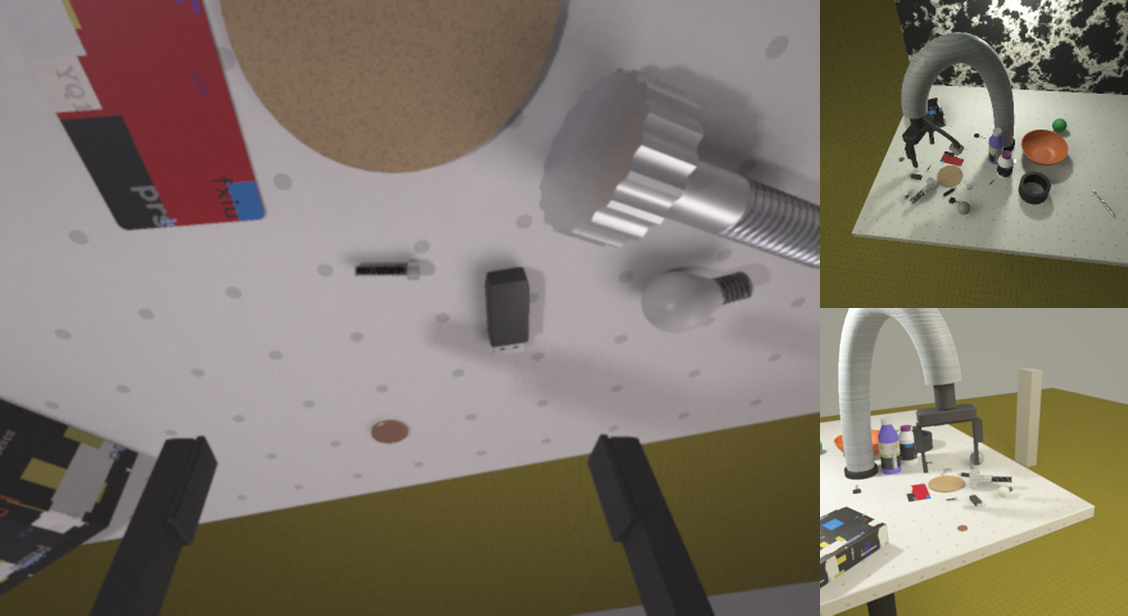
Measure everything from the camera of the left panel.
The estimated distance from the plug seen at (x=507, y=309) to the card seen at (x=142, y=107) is 149 mm.
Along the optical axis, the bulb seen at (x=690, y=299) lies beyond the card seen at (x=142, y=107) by 40 mm.
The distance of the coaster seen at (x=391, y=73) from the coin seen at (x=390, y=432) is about 192 mm.
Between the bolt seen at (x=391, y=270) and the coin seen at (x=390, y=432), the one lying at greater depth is the coin.
